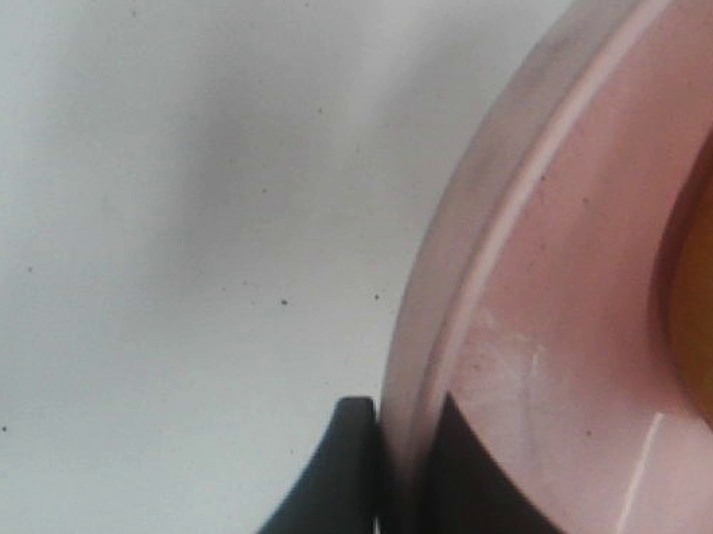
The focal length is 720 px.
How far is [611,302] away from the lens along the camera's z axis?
0.13 metres

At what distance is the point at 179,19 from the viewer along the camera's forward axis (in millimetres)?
194

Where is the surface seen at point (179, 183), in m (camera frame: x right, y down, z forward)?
(-0.050, -0.024, 0.204)

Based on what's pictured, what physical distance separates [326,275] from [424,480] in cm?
14.5

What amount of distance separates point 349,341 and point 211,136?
0.08 m

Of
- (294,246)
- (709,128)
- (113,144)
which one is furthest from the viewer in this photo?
(294,246)

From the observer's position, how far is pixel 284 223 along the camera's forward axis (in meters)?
0.22

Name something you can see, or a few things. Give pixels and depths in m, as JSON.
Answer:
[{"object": "pink plate", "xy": [563, 300], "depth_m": 0.129}]

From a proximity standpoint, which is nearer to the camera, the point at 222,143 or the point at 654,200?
the point at 654,200

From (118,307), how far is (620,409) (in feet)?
0.44

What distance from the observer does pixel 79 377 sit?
0.671 ft

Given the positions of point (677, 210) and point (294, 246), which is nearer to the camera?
point (677, 210)

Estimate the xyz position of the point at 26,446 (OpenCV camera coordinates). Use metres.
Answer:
(-0.090, 0.049, 0.202)

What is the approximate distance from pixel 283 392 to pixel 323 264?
0.04 meters

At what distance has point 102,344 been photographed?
20.5cm

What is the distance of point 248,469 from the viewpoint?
23.4cm

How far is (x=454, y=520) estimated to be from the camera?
0.08 meters

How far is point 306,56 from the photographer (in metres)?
0.21
